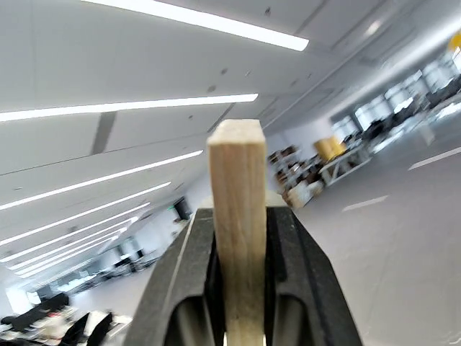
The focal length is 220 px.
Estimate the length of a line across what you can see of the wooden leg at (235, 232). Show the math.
Physical size ≈ 1.5 cm
Edges: (215, 232), (266, 232)
Apparent size = 266 − 215 = 51 px
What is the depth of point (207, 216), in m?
0.075
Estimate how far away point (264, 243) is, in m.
0.065
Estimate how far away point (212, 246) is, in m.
0.067
